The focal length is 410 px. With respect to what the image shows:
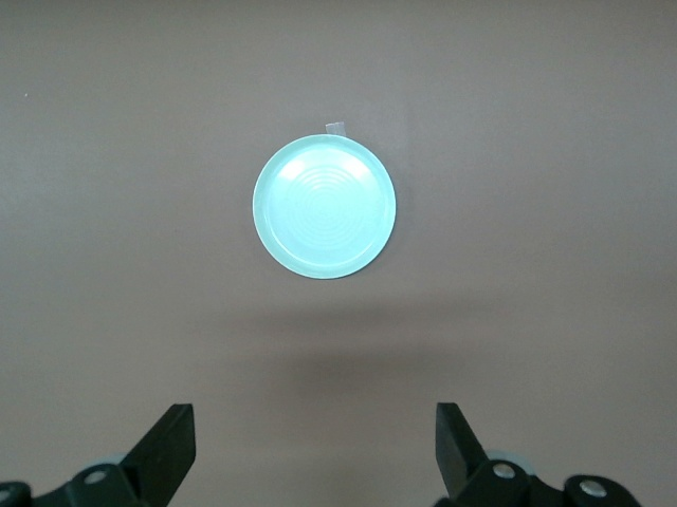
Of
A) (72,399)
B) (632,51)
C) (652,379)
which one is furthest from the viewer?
(72,399)

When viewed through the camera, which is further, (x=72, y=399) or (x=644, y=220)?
(x=72, y=399)

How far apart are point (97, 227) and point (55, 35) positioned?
0.252 m

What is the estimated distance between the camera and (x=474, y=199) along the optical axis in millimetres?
528

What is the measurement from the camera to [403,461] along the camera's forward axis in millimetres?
574

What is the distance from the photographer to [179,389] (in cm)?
58.0

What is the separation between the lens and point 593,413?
554mm

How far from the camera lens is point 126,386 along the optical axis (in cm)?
58.3

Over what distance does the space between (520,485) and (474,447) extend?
0.019 metres

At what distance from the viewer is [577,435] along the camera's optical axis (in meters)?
0.559

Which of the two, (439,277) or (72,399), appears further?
(72,399)

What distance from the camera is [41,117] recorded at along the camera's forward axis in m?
0.542

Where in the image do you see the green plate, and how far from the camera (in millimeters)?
(325, 206), 535 millimeters

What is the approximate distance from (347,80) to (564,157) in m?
0.291

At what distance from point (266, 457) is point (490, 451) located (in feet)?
1.040

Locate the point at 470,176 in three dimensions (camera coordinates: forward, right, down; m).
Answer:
(0.525, 0.165, -0.104)

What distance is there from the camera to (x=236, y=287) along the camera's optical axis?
55.8 centimetres

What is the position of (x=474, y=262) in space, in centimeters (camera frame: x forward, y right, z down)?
(53.8, 17.4, 0.6)
